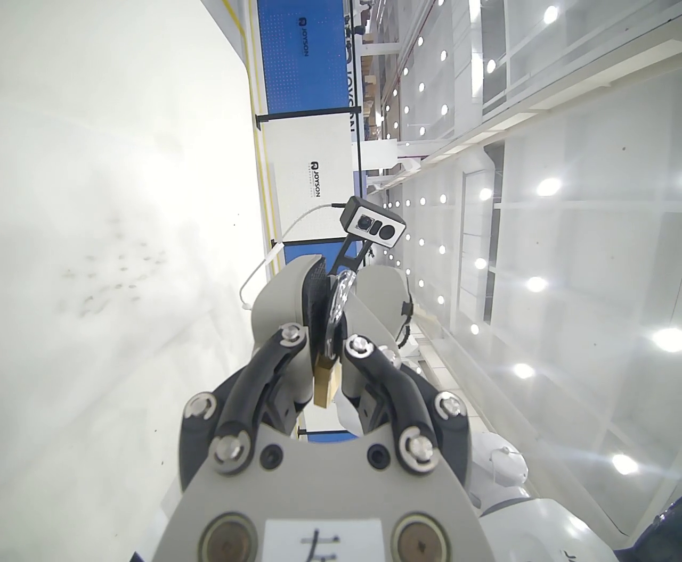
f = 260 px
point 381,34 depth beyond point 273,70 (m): 4.47
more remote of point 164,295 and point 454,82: point 454,82
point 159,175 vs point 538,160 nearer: point 159,175
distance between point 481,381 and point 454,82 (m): 7.78
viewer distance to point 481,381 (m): 6.69
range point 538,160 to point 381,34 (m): 5.75
